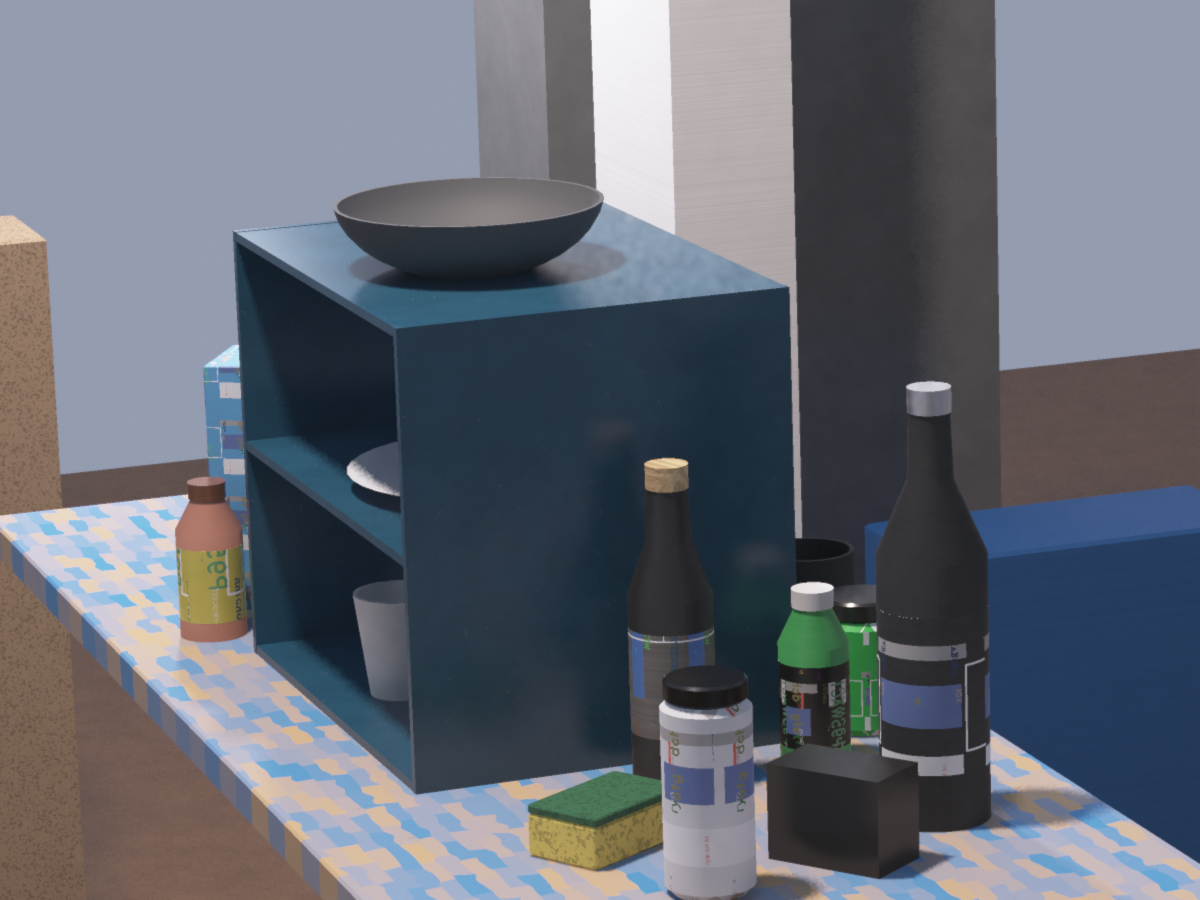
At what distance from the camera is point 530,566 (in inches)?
131.30

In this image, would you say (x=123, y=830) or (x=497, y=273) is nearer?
(x=497, y=273)

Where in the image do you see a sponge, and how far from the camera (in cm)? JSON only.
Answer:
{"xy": [598, 821], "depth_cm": 315.6}

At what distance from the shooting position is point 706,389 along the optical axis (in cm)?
335.4

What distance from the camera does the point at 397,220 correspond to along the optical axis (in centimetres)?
352.1

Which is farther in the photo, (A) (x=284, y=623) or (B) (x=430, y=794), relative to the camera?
(A) (x=284, y=623)

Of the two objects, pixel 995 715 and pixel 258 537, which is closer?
pixel 258 537

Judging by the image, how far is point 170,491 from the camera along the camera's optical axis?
25.912 ft

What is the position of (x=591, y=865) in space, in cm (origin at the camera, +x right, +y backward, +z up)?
(-0.6, -316.4, -27.6)

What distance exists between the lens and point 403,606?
3.518 metres

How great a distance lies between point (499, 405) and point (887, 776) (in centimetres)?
39.7

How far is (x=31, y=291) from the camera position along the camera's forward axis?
16.597ft

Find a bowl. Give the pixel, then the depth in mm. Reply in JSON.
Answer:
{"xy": [469, 202], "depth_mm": 3545}

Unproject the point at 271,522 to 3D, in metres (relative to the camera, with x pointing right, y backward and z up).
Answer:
(-0.255, -3.689, -0.056)

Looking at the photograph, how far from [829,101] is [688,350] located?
1.791 m

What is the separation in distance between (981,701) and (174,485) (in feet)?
15.820

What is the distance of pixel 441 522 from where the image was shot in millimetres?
3305

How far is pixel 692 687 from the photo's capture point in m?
3.060

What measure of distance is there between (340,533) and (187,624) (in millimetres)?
148
